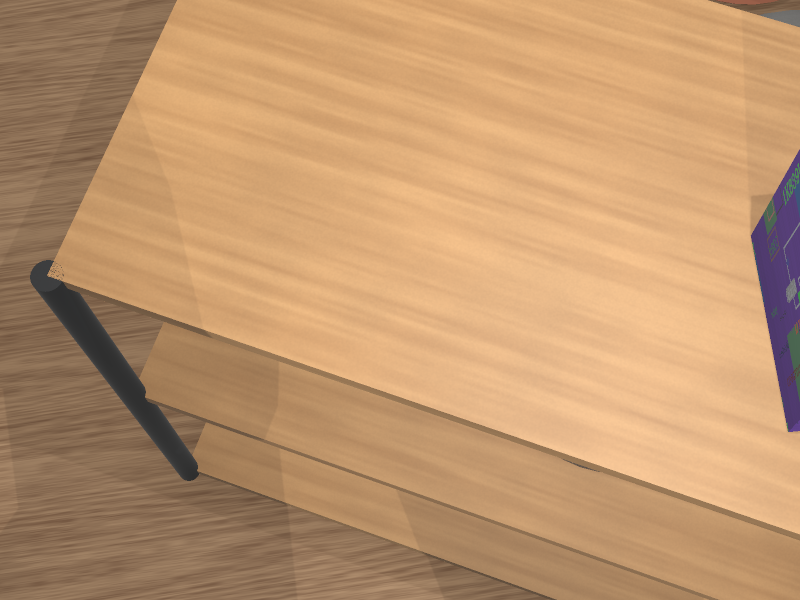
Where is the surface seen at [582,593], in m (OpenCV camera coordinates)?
(0.087, 0.140, 0.674)

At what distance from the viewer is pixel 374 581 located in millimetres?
685

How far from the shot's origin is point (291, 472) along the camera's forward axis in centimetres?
69.7

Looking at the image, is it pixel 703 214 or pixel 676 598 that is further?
pixel 676 598

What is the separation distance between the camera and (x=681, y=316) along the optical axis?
0.43 meters

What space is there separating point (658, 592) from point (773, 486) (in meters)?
0.27

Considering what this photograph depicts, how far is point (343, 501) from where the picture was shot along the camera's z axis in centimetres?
69.2

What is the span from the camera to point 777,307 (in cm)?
42.0

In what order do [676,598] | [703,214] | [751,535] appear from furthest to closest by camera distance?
[676,598] > [751,535] > [703,214]

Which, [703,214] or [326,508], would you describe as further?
[326,508]

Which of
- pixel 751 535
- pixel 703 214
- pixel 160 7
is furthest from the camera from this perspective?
pixel 160 7

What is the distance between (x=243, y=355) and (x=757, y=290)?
0.23 meters

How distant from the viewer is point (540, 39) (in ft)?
1.54

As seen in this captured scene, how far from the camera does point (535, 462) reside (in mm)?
558

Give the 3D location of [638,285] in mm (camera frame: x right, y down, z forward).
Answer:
(74, -5, 439)

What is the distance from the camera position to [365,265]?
0.44 meters

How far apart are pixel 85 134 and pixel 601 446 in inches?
17.28

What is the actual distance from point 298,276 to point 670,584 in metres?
0.21

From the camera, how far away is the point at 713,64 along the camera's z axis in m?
0.46

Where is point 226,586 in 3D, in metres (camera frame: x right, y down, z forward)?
(-0.084, 0.139, 0.686)

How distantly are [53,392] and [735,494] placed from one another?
41.1 cm

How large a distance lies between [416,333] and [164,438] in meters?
0.23

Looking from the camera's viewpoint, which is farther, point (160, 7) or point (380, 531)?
point (160, 7)
